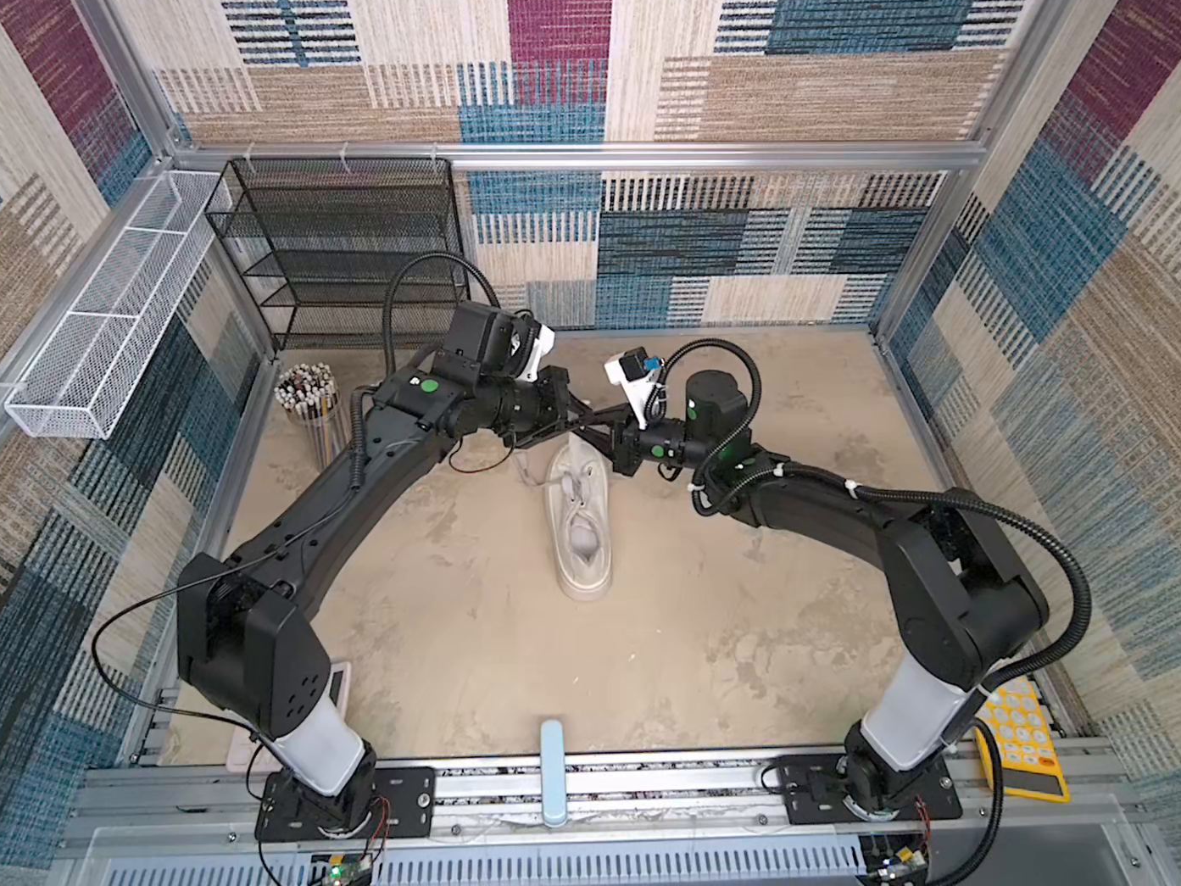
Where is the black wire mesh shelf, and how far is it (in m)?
(321, 247), 1.099 m
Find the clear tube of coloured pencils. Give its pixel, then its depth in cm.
(300, 388), 90.6 cm
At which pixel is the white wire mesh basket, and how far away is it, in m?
(87, 365), 0.730 m
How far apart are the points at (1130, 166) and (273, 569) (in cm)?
96.7
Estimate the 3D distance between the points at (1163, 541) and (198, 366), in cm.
129.9
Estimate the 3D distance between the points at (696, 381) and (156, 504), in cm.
76.6
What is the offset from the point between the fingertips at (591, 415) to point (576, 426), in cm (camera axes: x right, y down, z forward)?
-2.0, 1.0, -4.2
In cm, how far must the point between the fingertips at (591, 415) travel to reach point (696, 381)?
13.4
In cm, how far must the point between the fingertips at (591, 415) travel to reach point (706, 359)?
15.2
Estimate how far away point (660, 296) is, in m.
1.214
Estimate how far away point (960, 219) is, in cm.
103.1
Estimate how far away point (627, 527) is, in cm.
95.9
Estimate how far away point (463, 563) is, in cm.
93.8
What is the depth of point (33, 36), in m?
0.711
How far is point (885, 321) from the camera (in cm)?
122.7
